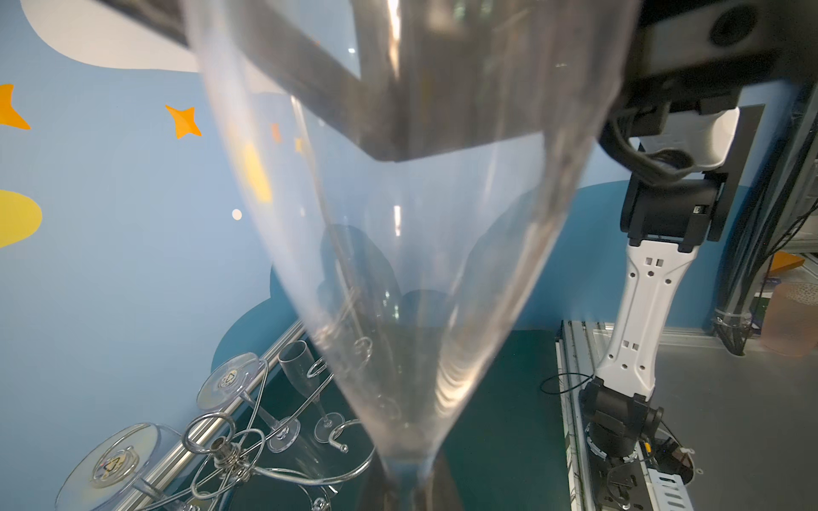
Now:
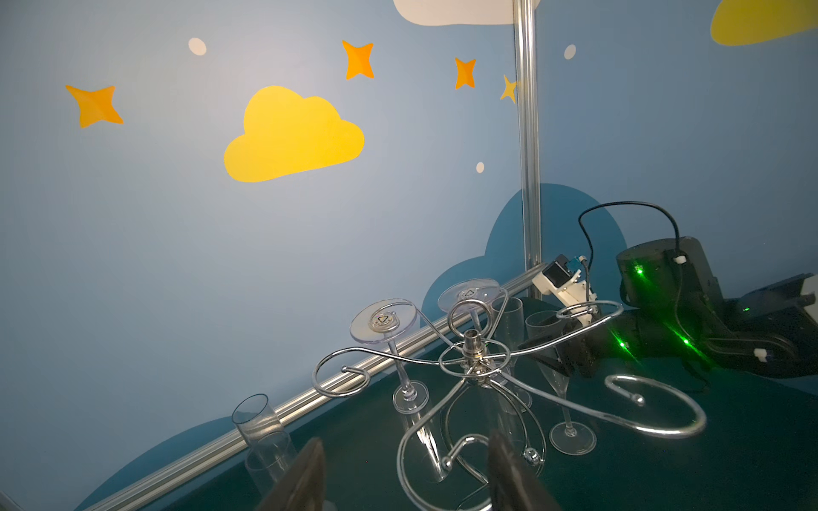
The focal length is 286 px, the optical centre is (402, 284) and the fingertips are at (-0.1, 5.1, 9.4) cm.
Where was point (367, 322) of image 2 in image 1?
[87, 481]
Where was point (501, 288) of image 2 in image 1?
[261, 361]
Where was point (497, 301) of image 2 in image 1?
[253, 386]
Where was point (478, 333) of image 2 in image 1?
[225, 439]
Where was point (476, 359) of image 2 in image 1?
[231, 464]
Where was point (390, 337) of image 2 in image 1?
[131, 479]
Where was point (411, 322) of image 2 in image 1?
[155, 447]
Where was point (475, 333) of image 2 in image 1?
[222, 440]
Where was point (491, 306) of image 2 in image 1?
[247, 395]
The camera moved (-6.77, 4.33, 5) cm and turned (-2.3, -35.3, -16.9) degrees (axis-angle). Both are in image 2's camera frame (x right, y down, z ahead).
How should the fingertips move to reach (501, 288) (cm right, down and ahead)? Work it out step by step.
In image 1: (261, 361)
Lens distortion: small
Corrected for the turn = (261, 361) rotated by (2.3, 35.3, 16.9) degrees = (433, 327)
Disparity in x = 433 − 501 = -68 px
Pixels from centre = 433 − 402 = 31 px
Depth = (focal length × move right − pixels from centre × move ahead) / disparity = (286 × (-6.77) − 31 × 5) / (-68) = (-1936.22 − 155) / (-68) = -2091.22 / (-68) = 30.8 cm
Right of the camera = (x − centre x) × depth / focal length = (501 − 402) × 30.8 / 286 = 10.7 cm
Down from the camera = (y − centre y) × depth / focal length = (288 − 284) × 30.8 / 286 = 0.4 cm
From the fingertips = (right, down, depth) − fingertips = (10.7, 0.4, 30.8) − (-0.1, 5.1, 9.4) = (10.8, -4.7, 21.4) cm
Would closing now pinch that exact spot? no
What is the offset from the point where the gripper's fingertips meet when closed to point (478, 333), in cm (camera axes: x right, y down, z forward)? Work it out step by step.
In image 1: (225, 439)
Lens distortion: small
Corrected for the turn = (225, 439) rotated by (2.3, 35.3, 16.9) degrees = (391, 375)
Disparity in x = 391 − 478 = -87 px
Pixels from centre = 391 − 402 = -11 px
Depth = (focal length × move right − pixels from centre × move ahead) / disparity = (286 × (-6.77) − (-11) × 5) / (-87) = (-1936.22 − (-55)) / (-87) = -1881.22 / (-87) = 21.6 cm
Right of the camera ≈ 5.7 cm
Down from the camera ≈ 3.4 cm
From the fingertips = (right, down, depth) − fingertips = (5.7, 3.4, 21.6) − (-0.1, 5.1, 9.4) = (5.8, -1.7, 12.2) cm
Would closing now pinch that exact spot? no
